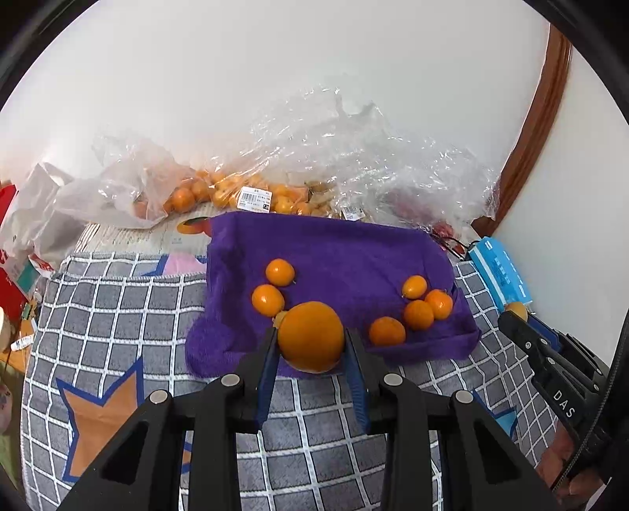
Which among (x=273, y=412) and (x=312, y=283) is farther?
(x=312, y=283)

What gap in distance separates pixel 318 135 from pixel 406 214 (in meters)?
0.20

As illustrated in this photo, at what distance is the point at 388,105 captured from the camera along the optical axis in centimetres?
35.6

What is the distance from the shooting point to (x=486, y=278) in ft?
1.24

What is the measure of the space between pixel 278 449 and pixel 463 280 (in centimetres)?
40.0

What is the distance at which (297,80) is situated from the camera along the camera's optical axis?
30.7 centimetres

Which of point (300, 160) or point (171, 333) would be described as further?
point (300, 160)

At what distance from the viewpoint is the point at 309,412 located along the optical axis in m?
0.21

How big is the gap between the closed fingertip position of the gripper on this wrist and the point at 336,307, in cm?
16.4

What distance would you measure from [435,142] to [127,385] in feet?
1.57

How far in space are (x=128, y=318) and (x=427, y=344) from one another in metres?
0.34

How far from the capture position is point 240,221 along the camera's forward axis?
1.027 feet

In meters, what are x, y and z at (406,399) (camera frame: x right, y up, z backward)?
(0.030, -0.040, -0.065)

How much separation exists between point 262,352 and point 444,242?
0.44m

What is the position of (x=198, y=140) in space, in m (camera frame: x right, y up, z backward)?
(-0.201, 0.238, -0.352)

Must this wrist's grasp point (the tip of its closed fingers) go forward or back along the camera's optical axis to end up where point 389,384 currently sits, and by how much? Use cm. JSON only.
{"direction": "back", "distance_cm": 5.8}

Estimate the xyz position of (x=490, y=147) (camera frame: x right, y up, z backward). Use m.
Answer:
(0.462, 0.321, -0.427)

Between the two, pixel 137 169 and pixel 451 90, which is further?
pixel 451 90

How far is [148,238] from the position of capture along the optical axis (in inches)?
11.73

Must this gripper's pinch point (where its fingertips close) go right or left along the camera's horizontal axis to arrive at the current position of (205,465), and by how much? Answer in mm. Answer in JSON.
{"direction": "left", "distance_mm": 25}

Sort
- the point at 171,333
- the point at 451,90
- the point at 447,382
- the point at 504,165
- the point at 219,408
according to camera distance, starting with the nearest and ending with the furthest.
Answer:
the point at 219,408
the point at 171,333
the point at 447,382
the point at 451,90
the point at 504,165

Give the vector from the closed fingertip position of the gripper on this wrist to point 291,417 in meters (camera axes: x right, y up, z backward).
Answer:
(-0.018, -0.102, -0.069)

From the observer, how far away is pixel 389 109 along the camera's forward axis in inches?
14.26

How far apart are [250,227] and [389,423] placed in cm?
29.7

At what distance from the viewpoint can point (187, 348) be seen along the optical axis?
190 mm

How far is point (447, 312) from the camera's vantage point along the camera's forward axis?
28.9cm

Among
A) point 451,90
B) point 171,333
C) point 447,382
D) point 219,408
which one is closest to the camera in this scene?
point 219,408
